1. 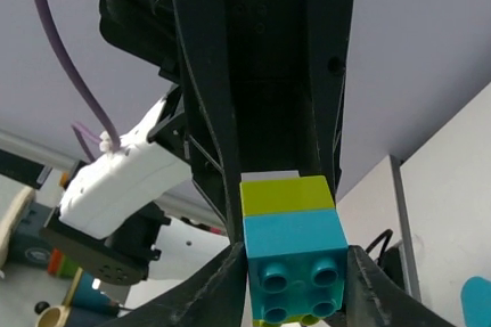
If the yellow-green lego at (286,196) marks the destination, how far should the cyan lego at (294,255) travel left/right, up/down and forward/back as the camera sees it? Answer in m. left: 0.003, up: 0.018, forward: 0.019
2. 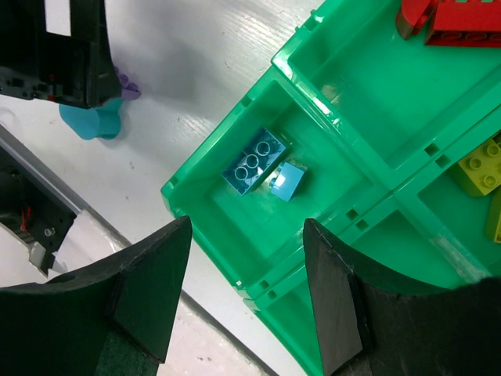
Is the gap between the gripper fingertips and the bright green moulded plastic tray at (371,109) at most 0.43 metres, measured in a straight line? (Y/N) Y
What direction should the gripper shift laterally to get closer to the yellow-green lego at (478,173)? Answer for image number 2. right
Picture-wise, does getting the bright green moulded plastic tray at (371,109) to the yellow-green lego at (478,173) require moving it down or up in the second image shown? down
